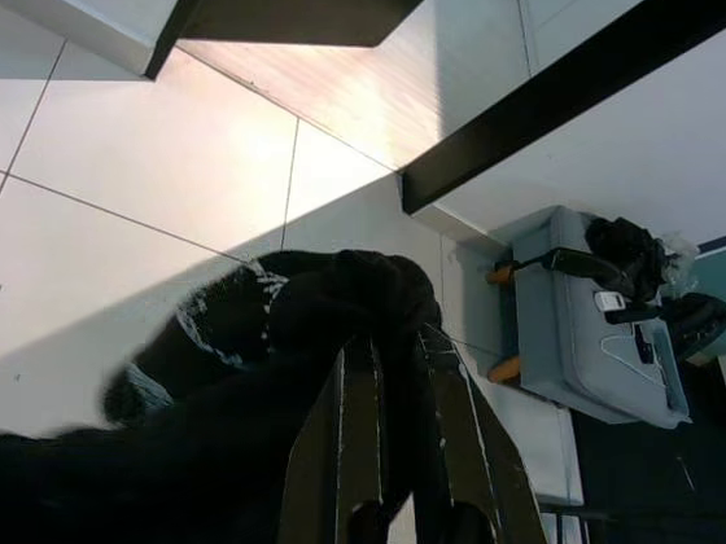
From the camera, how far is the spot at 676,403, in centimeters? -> 136.3 centimeters.
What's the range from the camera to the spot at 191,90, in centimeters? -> 107.3 centimeters.
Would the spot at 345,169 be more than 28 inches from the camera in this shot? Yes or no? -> Yes.
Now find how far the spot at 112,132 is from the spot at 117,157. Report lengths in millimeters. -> 48 millimeters.
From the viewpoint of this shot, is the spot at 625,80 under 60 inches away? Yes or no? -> Yes.
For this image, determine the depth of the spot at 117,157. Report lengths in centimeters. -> 94.6 centimeters.
